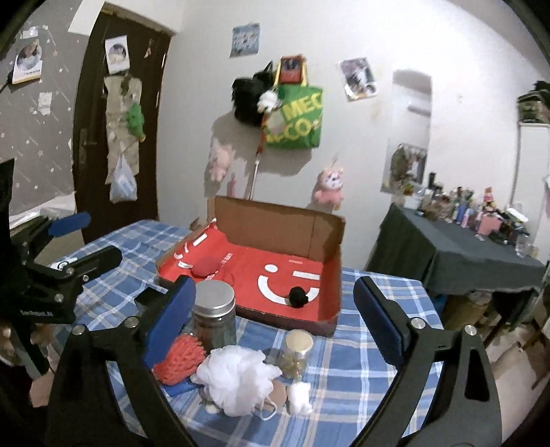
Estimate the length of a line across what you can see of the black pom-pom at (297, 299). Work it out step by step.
True size ~ 4.4 cm
Edge pixels: (294, 286), (300, 308)
Size in the image = sqrt((300 - 294)**2 + (308 - 286)**2) = 23 px
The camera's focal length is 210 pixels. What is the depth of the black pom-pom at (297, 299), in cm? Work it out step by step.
Depth = focal length * true size / size in the image = 210 * 4.4 / 23 = 40.2 cm
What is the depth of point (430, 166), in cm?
109.2
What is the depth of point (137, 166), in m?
1.367
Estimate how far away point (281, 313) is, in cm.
37.1
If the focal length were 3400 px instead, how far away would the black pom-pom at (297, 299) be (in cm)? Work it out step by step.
Depth = focal length * true size / size in the image = 3400 * 4.4 / 23 = 650.4 cm
